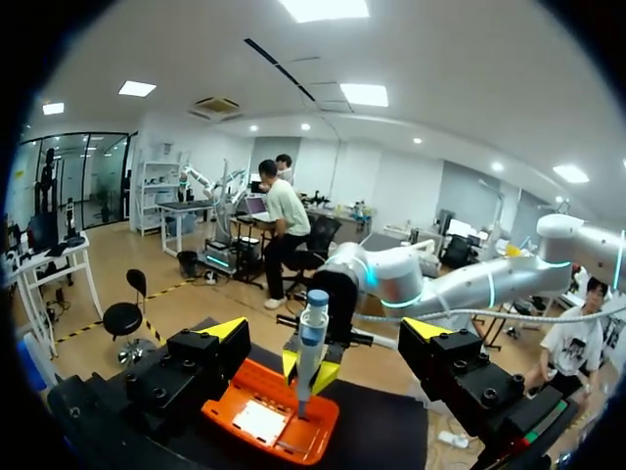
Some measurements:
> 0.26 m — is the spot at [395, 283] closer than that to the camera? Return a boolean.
false
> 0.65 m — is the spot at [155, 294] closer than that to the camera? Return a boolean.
false
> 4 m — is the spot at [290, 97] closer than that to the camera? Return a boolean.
true
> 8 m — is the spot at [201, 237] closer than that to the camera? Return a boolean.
true
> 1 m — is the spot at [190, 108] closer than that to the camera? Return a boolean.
false
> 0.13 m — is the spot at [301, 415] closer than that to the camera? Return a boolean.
false
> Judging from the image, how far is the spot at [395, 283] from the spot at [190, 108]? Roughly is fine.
~4.6 m
